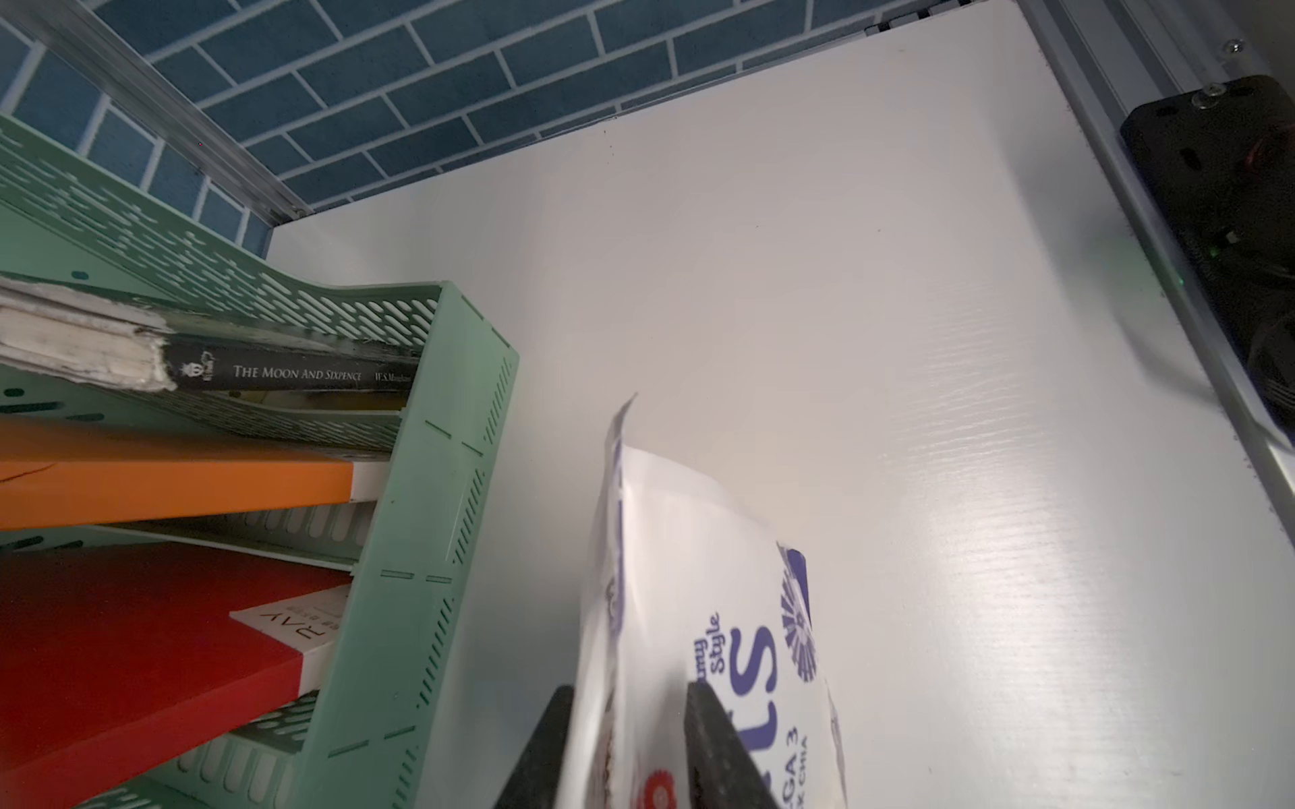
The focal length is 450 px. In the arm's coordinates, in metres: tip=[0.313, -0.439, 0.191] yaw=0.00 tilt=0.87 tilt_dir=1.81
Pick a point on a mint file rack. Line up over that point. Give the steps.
Mint file rack: at (128, 254)
Spot straight below the gripper: (633, 690)
Error right in the picture ≈ -0.329 m
Error up in the picture ≈ 0.210 m
Picture right, in the arm's axes = (cos(yaw), sin(yaw)) = (cos(0.00), sin(0.00)) = (1.000, 0.000)
Picture up, in the arm's axes = (-sin(yaw), cos(yaw)) = (0.000, 1.000)
Move = error right · picture right + error up · picture up = -0.329 · (1.000, 0.000) + 0.210 · (0.000, 1.000) = (-0.329, 0.210) m
Goal = tip + move = (0.313, -0.439) + (-0.329, 0.210) = (-0.016, -0.229) m
Length of the move = √((-0.329)² + 0.210²) = 0.390 m
Lined up before the move (within 0.02 m)? 0.390 ≥ 0.02, so no
